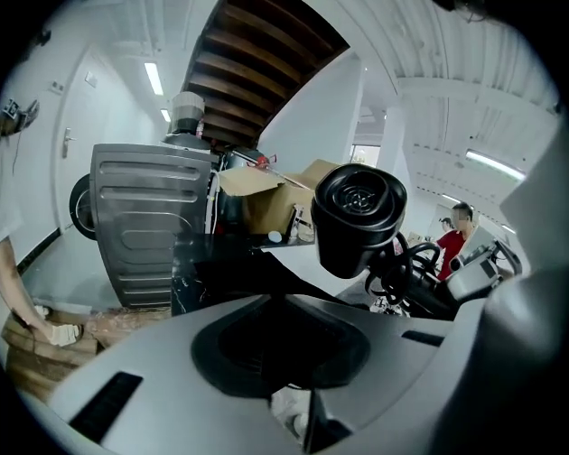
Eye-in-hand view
please estimate depth for pixel (285, 149)
Measure in cm. A rough figure will do.
Answer:
168
Out of pixel (229, 109) and pixel (157, 275), which is closer in?
Answer:
pixel (157, 275)
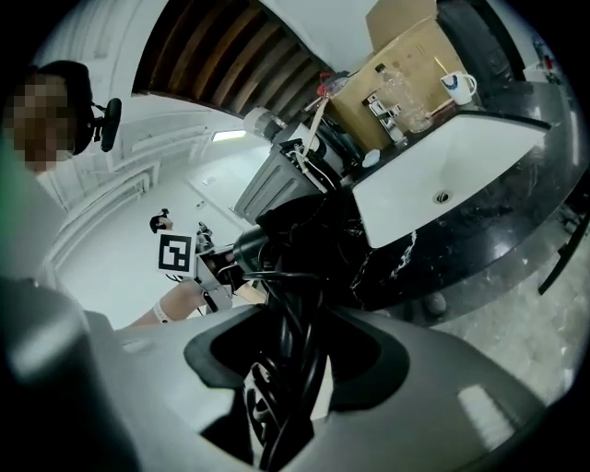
please estimate depth for pixel (370, 230)
Measure in cm. A rough figure will do.
Answer:
24
Out of pixel (275, 153) and pixel (274, 194), which is closer in?
Answer:
pixel (275, 153)
